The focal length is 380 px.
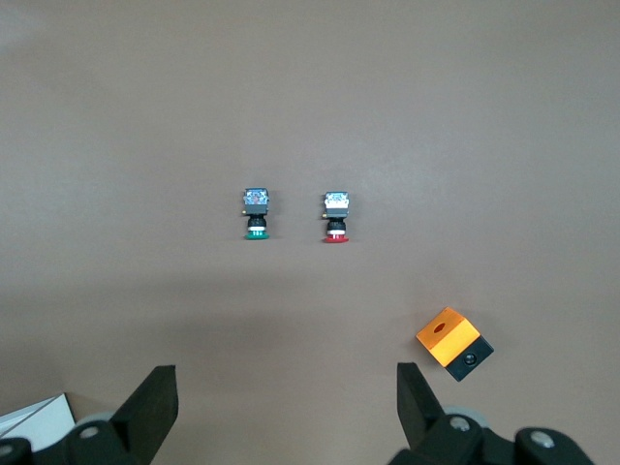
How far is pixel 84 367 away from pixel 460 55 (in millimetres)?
795

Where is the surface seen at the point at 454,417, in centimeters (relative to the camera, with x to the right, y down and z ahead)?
(4.1, 5.2, 10.6)

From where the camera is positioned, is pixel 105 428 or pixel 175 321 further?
pixel 175 321

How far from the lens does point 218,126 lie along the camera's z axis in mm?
598

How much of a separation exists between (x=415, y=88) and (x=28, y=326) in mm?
740

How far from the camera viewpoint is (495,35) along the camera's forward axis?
58.9 centimetres

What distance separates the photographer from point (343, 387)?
0.62 metres

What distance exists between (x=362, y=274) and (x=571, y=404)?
1.353 ft

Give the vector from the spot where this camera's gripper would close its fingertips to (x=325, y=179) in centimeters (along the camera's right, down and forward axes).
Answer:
(3.3, -14.7, 43.9)

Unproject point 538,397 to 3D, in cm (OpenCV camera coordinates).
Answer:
(37.7, 27.3, 61.9)

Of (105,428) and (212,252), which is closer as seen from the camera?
(105,428)

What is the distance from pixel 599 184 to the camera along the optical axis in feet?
1.97

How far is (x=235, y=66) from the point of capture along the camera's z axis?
1.946 feet

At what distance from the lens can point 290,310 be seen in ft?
2.01

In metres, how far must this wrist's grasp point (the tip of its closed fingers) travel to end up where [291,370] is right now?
0.48

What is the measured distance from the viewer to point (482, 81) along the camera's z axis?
1.947 ft

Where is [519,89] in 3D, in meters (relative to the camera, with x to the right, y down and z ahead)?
(0.332, -0.231, 0.594)

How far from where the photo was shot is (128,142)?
0.60 m

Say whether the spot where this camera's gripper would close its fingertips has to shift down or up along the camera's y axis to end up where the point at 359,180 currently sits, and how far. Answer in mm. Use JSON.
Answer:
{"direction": "up", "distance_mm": 145}

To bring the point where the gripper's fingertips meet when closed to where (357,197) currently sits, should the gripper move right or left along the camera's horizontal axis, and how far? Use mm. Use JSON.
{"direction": "right", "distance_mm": 84}

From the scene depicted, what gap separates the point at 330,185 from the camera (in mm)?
603

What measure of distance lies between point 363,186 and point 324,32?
0.825ft

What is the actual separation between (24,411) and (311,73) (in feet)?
2.32

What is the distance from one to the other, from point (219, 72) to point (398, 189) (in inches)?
13.45

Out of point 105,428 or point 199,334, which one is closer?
point 105,428
